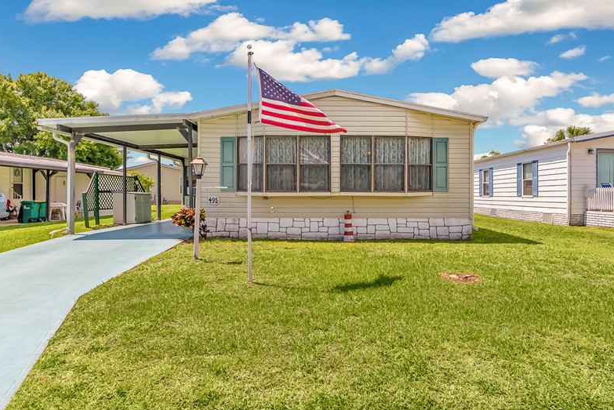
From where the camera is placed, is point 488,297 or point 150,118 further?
point 150,118

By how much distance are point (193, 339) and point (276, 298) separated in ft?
4.78

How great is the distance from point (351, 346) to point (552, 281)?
154 inches

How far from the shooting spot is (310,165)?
10796 mm

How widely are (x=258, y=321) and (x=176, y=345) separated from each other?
2.94 ft

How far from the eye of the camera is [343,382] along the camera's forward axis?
335 centimetres

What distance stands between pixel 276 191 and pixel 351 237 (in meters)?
2.21

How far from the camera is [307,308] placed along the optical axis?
16.5ft

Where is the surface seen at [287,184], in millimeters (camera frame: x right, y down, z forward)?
(-482, -524, 10836)

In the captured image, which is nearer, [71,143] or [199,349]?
[199,349]

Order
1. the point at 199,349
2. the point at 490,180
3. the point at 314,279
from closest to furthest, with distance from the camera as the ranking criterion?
the point at 199,349
the point at 314,279
the point at 490,180

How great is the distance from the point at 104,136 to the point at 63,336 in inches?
413

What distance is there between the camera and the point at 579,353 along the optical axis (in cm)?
374

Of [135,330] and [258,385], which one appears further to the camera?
[135,330]

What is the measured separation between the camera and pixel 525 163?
54.6 ft

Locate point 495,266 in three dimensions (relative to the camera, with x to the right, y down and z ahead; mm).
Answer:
(3224, 1042, 7197)

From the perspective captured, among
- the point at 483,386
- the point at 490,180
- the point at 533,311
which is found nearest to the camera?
the point at 483,386

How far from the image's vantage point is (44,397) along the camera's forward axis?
331cm

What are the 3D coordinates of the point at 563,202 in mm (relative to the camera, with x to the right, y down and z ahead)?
(8725, -85, 14179)

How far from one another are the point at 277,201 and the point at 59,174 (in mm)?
16001

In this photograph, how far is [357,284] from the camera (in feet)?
19.9

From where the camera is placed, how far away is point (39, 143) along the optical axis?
29.4 meters

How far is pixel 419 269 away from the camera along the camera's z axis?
6997mm
